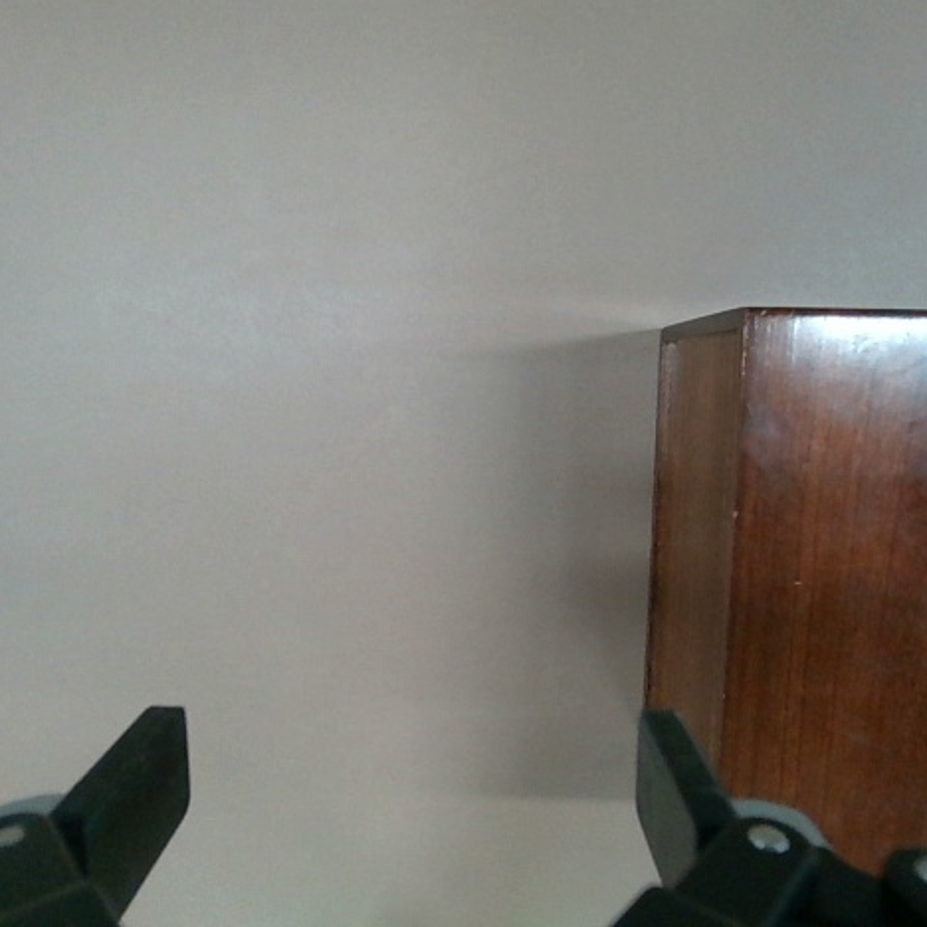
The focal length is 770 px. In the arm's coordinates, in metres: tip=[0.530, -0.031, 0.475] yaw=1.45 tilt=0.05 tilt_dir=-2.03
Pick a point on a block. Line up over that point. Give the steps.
Block: pixel (870, 628)
Where the gripper would land: (475, 493)
Gap right in the picture ≈ 0.226 m
Gap up in the picture ≈ -0.055 m
Picture right, in the arm's axes = (cos(yaw), sin(yaw)) = (cos(1.45), sin(1.45)) = (0.121, 0.993)
Picture up, in the arm's axes = (-sin(yaw), cos(yaw)) = (-0.993, 0.121)
Move = gap right × picture right + gap up × picture up = 0.226 × (0.121, 0.993) + (-0.055) × (-0.993, 0.121) = (0.082, 0.218) m
Target = tip + move = (0.530, -0.031) + (0.082, 0.218) = (0.612, 0.187) m
Length of the move = √(0.082² + 0.218²) = 0.233 m
Already lined up (within 0.02 m)? 0.233 ≥ 0.02, so no
